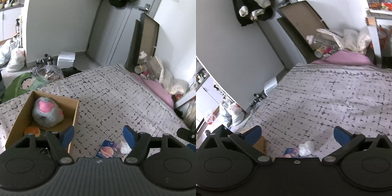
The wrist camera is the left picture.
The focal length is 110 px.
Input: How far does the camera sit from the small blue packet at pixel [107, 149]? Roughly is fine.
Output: Around 302 mm
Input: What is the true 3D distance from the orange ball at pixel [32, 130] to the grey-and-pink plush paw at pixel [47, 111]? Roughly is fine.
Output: Around 78 mm
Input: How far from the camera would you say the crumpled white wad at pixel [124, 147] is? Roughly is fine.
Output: Around 310 mm
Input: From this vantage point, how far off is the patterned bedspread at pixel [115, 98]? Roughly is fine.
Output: Around 496 mm
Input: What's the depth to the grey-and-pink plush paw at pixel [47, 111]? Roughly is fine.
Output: Around 282 mm
